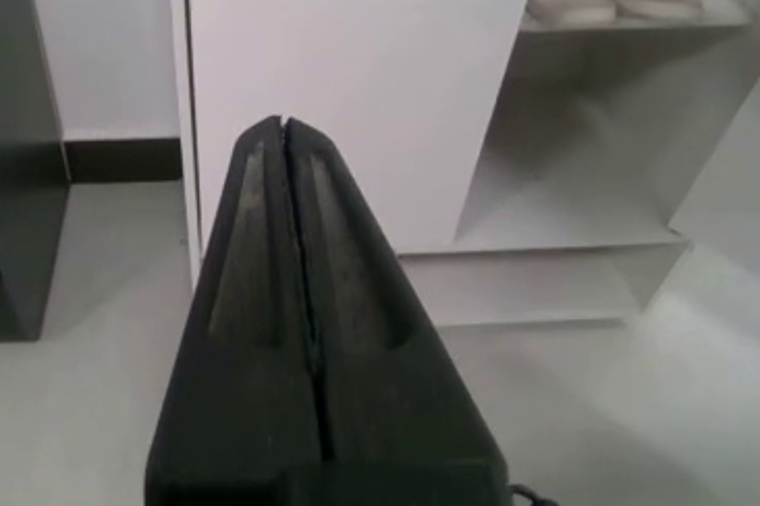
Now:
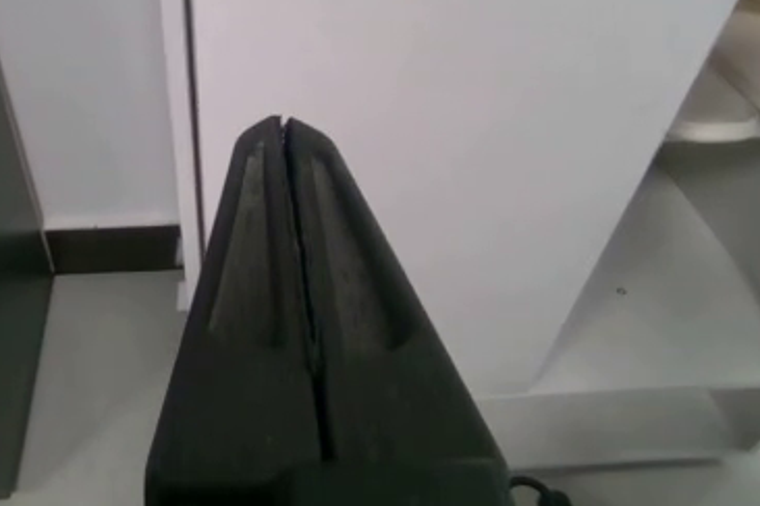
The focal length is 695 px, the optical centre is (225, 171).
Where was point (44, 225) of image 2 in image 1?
[63, 136]
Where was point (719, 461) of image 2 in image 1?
[621, 322]
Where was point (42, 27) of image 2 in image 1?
out of view
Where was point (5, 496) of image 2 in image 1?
[33, 339]
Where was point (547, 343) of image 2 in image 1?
[462, 192]
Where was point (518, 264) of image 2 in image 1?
[431, 115]
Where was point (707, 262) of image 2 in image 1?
[609, 154]
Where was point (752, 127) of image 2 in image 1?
[611, 14]
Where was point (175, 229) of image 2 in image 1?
[176, 142]
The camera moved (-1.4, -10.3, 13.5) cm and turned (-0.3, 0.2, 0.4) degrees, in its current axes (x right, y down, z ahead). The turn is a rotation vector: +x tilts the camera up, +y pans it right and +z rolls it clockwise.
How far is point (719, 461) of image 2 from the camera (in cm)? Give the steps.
Same point in image 1: (621, 322)
Lens distortion: small
With the camera's turn undone = (621, 322) rotated by (0.3, -0.2, -0.4) degrees = (618, 315)
Parallax in y = 315 - 461 = -146 px
Pixels from centre = 315 - 171 = 144 px
Depth = (focal length × move down - pixels from centre × move ahead) / parallax = (695 × (-10.3) - 144 × 13.5) / (-146) = (-7158.5 - 1944) / (-146) = -9102.5 / (-146) = 62.3 cm
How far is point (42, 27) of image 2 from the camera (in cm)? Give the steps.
Same point in image 1: out of view, so can't triangulate
Depth by eye ≈ 59.0 cm
